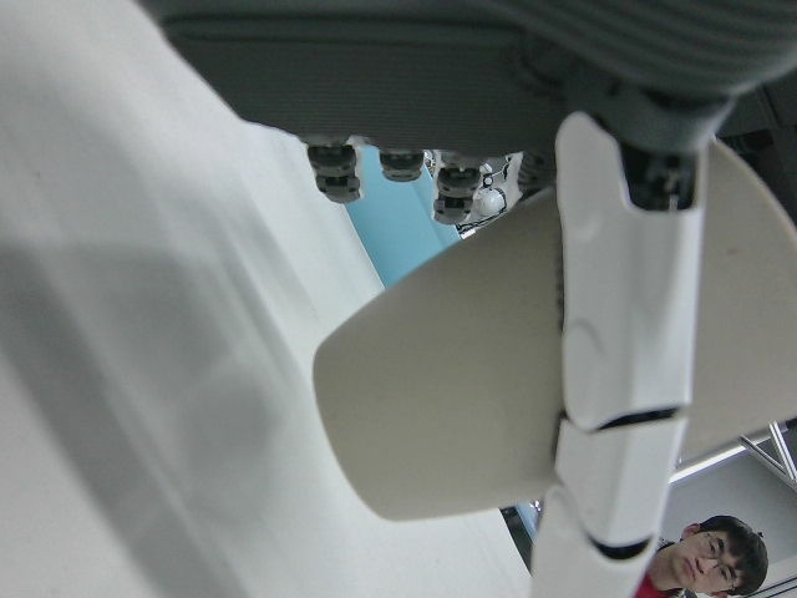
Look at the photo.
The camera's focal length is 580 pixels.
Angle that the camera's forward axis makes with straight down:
81°
